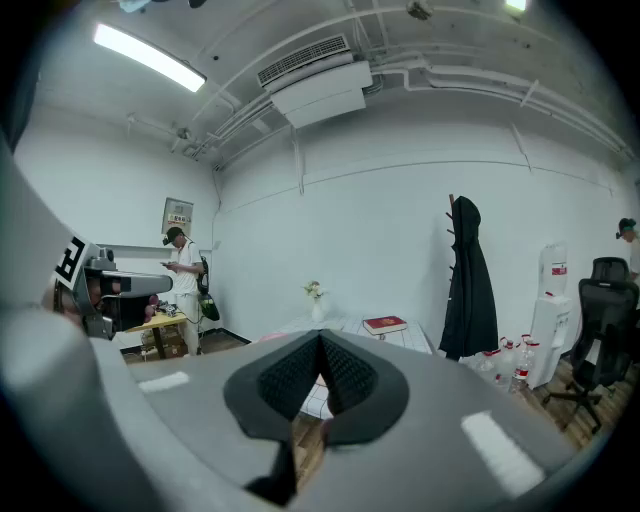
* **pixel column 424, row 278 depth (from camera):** 109.2cm
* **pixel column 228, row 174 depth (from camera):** 233.0cm
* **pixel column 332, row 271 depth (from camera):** 143.7cm
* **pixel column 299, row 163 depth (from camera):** 162.2cm
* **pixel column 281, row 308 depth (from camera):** 167.5cm
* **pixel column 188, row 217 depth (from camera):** 190.9cm
